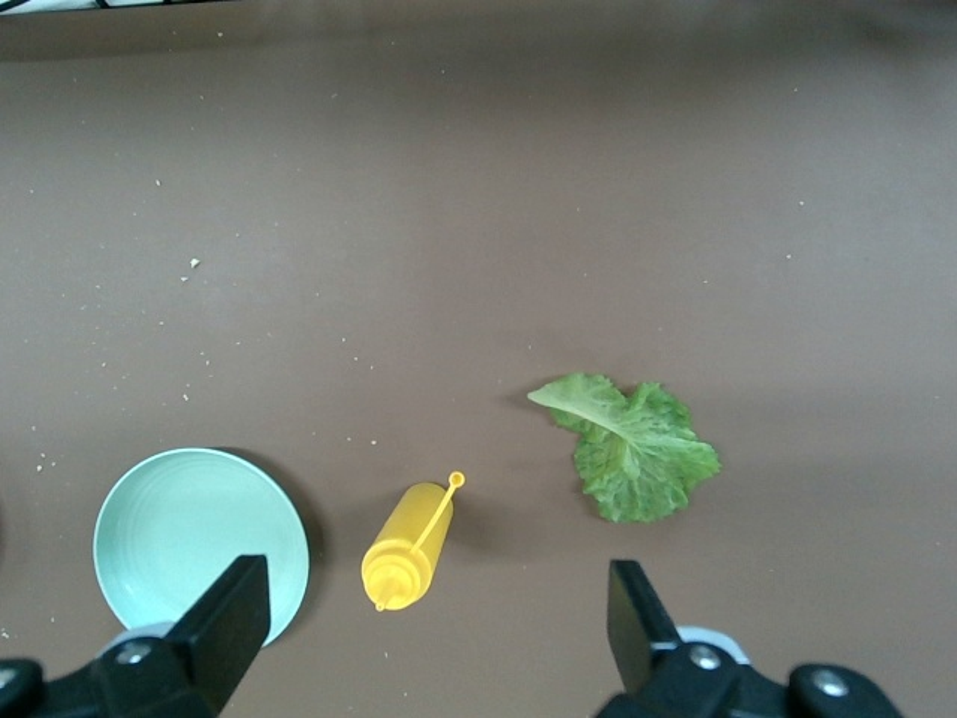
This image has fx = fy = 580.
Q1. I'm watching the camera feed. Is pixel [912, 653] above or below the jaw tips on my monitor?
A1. below

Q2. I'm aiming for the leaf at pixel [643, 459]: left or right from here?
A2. right

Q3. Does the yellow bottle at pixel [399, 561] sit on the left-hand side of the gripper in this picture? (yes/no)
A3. yes

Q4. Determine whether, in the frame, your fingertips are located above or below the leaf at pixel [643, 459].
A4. below

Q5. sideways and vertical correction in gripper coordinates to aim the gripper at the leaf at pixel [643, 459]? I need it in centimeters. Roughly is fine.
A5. 15 right / 6 down

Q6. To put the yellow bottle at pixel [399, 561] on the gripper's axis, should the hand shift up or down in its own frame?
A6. down

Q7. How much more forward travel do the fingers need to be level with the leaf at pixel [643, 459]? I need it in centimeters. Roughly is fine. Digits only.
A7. 32

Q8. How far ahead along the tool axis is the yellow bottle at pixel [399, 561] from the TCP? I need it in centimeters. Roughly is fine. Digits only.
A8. 20

